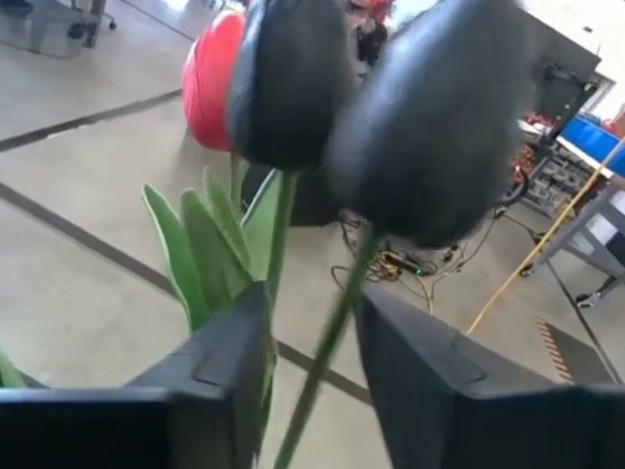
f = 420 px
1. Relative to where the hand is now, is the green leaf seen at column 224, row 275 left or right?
Left.
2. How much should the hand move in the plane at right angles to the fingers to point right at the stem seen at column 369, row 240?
0.007 m right, then 0.024 m up.
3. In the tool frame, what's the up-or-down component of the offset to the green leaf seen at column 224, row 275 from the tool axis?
0.004 m up.
